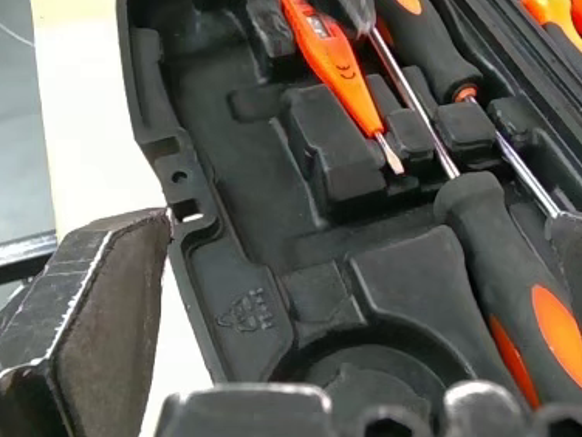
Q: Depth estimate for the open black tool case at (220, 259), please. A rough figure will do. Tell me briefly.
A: About 19 centimetres from the camera.
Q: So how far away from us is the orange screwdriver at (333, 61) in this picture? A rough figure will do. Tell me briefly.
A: Its depth is about 23 centimetres.
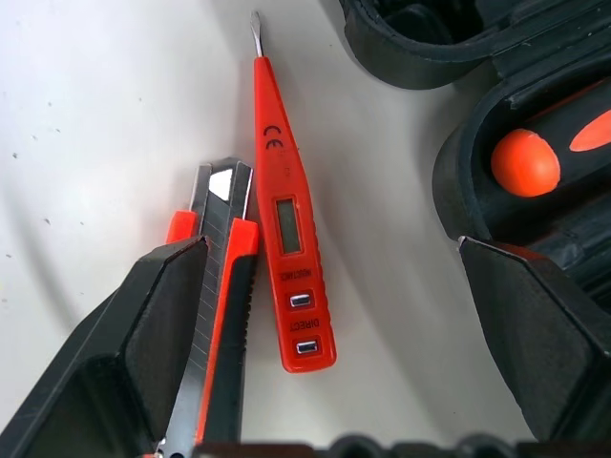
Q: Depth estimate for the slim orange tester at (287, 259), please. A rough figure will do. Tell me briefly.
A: About 12 centimetres from the camera.
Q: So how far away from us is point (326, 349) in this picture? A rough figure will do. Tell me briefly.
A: Its depth is about 12 centimetres.
